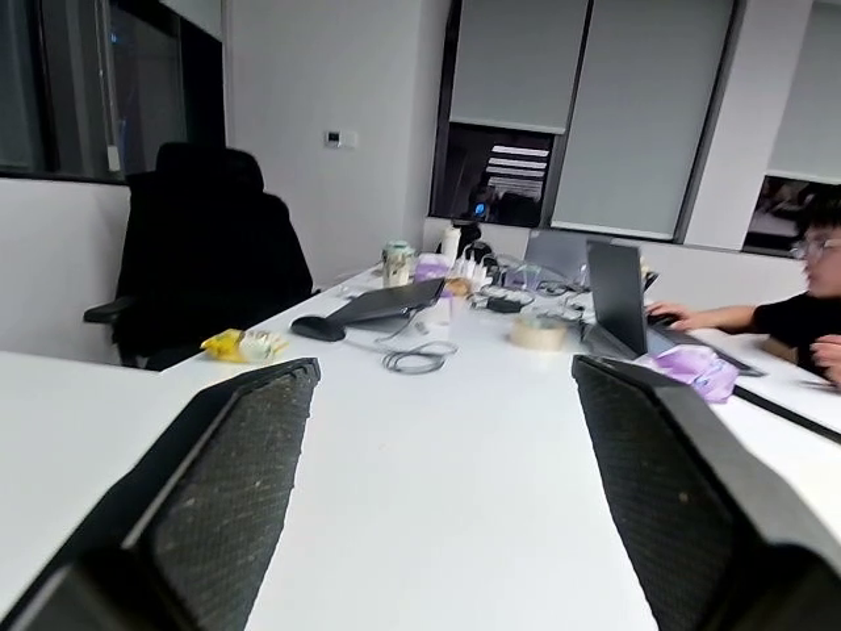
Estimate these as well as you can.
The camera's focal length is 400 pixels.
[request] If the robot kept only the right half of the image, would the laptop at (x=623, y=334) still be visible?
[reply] yes
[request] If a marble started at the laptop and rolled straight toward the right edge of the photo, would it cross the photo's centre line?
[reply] no
